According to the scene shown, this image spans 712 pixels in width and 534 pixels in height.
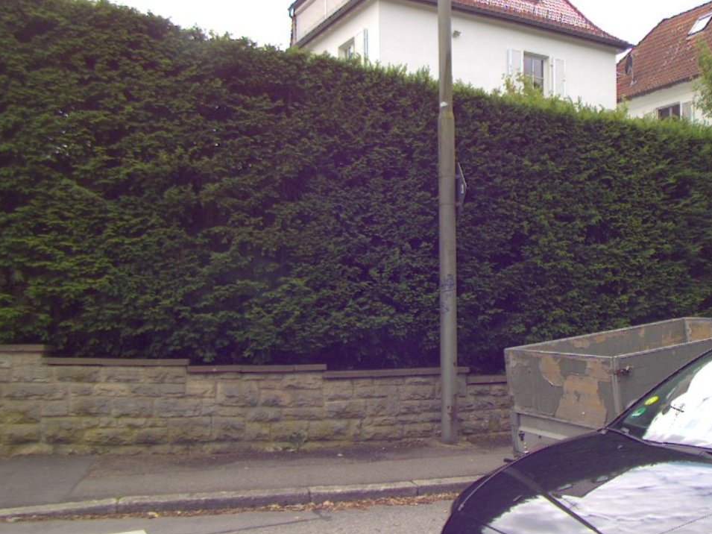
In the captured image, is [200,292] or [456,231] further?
[456,231]

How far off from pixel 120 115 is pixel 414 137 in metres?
2.97

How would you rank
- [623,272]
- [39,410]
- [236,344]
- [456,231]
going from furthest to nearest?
[623,272] → [456,231] → [236,344] → [39,410]

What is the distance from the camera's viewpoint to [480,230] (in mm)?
8080

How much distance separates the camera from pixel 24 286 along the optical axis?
6888mm

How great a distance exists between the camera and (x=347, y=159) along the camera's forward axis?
7.48 m

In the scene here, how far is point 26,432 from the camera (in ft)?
22.5

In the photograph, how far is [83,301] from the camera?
7020 millimetres

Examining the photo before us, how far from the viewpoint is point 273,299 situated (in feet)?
24.9

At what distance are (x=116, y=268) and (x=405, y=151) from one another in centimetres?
309

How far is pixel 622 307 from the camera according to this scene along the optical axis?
891cm

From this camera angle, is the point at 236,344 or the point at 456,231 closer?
the point at 236,344

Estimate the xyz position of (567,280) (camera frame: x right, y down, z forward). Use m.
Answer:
(2.51, 0.15, 8.53)

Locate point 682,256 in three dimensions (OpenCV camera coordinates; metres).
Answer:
(4.29, -0.13, 9.36)

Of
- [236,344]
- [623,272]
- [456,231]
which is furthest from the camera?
[623,272]

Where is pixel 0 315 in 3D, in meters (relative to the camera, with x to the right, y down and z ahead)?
(-3.17, 0.43, 6.83)

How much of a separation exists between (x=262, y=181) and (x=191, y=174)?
721mm

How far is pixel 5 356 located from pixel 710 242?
8413 mm

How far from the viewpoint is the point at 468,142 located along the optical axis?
8.13 m

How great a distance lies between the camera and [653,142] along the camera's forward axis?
30.2ft

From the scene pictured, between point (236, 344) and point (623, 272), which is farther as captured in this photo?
point (623, 272)

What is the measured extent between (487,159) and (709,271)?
12.2ft

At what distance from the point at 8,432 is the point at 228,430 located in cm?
192
